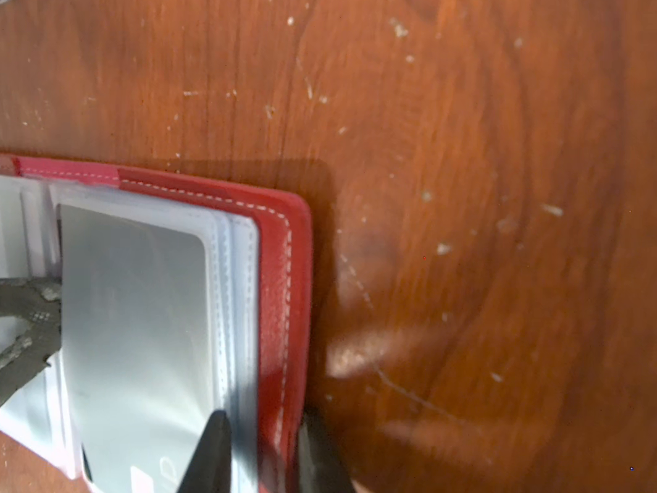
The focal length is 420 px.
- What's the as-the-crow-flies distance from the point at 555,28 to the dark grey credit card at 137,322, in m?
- 0.102m
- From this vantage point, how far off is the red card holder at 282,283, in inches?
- 3.4in
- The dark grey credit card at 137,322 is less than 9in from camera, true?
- yes
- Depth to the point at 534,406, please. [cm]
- 8.1cm
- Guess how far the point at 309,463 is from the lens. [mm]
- 82mm
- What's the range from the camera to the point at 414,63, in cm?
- 7.2cm
